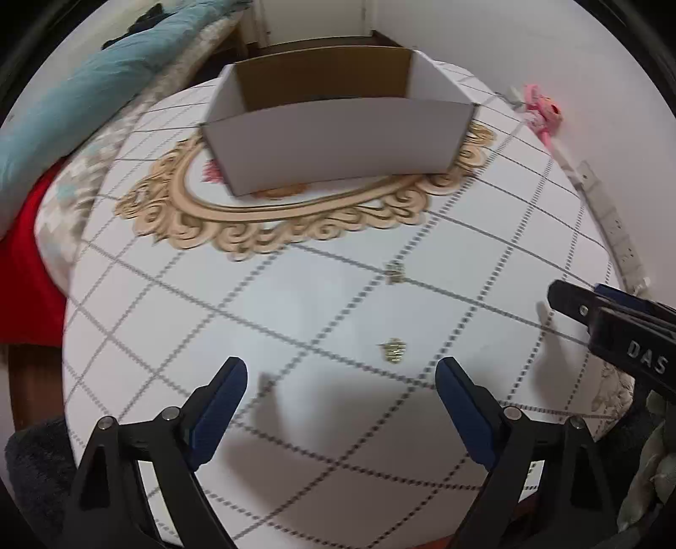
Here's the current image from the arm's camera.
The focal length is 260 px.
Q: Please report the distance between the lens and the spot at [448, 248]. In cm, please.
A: 15.8
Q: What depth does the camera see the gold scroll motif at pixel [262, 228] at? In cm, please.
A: 16.5
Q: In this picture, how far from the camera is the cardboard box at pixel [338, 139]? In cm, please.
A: 14.3
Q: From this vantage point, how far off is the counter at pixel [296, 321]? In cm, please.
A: 14.2
